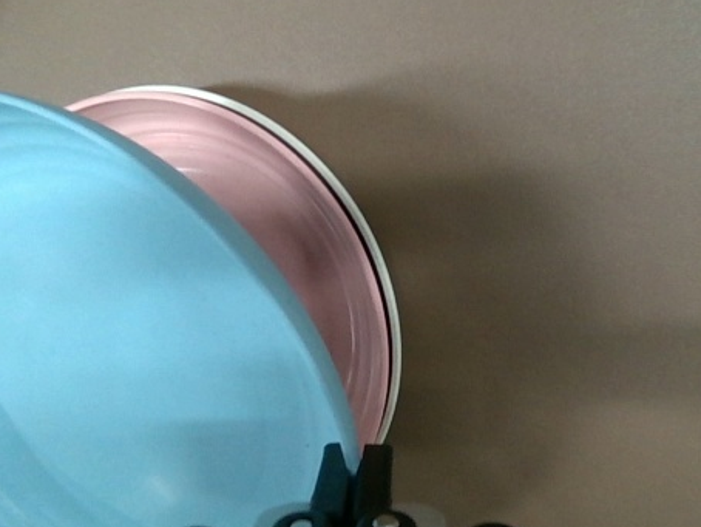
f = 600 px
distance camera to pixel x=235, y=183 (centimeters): 23.8
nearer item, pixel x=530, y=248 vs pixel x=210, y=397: pixel x=210, y=397
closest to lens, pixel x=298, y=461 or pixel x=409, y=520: pixel x=409, y=520
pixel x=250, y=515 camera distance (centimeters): 19.2
